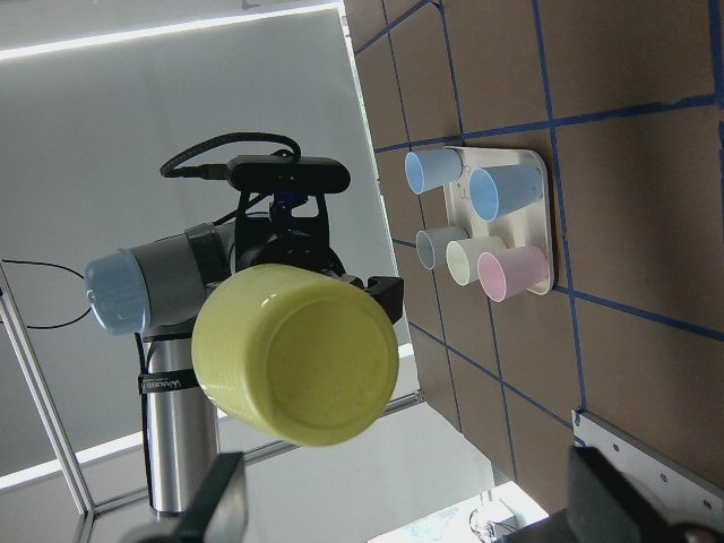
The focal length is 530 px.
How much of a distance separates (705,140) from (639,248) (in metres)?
0.150

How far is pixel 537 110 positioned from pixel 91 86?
2034 millimetres

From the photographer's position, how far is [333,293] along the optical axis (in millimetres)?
208

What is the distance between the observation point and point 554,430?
0.898 metres

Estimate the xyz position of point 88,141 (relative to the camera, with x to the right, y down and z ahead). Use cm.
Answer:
(-114.1, -53.7, 217.5)

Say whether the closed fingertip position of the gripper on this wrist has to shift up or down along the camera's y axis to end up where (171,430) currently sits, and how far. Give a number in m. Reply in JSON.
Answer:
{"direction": "down", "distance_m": 0.107}

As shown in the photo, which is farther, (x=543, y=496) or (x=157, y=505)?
(x=543, y=496)

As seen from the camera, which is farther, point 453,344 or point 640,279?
point 453,344

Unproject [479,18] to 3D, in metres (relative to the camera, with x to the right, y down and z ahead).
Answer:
(0.171, -0.378, 0.785)

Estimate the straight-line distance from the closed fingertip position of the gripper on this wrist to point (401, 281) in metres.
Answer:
0.195

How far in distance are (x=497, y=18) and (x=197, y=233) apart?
1.772ft

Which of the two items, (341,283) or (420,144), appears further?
(420,144)

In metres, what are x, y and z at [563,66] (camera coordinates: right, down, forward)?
(0.245, -0.253, 0.646)

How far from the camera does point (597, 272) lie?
692 millimetres

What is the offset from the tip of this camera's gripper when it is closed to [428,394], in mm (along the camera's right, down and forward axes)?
(168, 287, 1320)

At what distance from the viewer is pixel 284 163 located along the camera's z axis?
37.4cm

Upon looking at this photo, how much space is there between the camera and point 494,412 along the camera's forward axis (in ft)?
3.618

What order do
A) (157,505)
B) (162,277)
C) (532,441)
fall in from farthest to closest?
(532,441), (157,505), (162,277)

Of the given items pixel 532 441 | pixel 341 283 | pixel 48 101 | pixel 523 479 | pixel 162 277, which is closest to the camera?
pixel 341 283

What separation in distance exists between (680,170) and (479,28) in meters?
0.398

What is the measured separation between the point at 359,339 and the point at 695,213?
47.1 centimetres

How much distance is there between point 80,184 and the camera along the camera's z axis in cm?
219.4

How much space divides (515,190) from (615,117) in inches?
6.38

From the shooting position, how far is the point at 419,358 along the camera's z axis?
4.836 feet

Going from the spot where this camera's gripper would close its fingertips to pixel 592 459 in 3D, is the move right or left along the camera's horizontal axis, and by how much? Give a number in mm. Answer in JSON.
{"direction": "right", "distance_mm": 46}

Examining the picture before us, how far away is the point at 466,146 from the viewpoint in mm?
918

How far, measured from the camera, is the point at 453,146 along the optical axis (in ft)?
3.151
